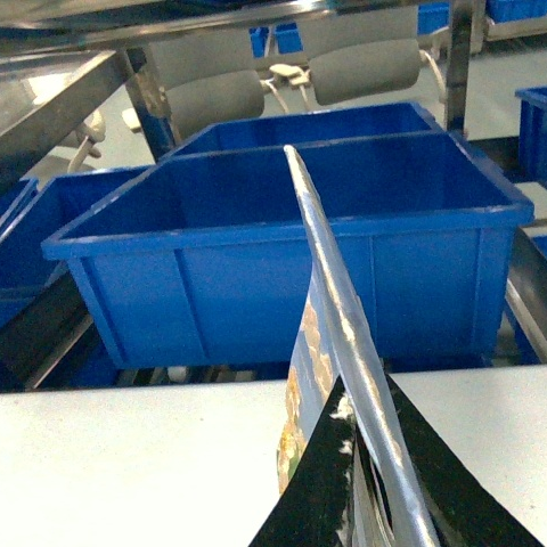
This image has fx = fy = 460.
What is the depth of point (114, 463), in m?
0.389
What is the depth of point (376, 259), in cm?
43.4
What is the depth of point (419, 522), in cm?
6.8
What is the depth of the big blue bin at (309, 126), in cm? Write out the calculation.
Actual size ≈ 46.6 cm
Endpoints: (188, 139), (430, 115)
Size in the image = sqrt((430 - 188)^2 + (139 - 115)^2) = 243 px
Distance from the camera = focal length * actual size / size in the image = 460 * 46.6 / 243 = 88.2 cm
